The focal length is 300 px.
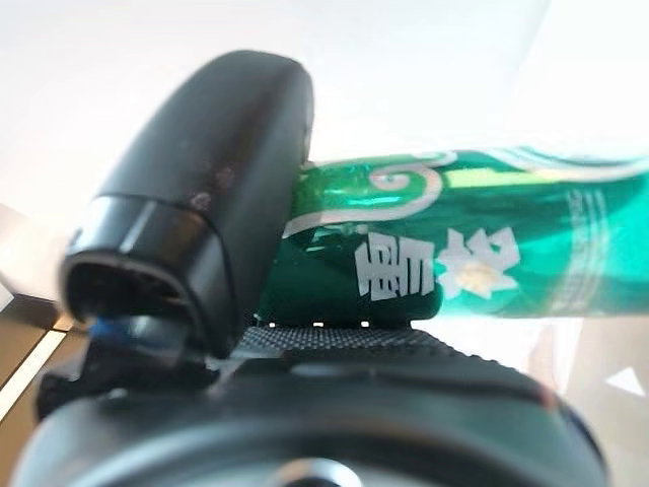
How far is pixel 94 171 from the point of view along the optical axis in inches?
15.36

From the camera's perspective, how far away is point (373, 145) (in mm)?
300

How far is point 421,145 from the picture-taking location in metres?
0.291

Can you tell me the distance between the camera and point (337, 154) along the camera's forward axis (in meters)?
0.313

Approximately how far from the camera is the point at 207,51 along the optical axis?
273 millimetres
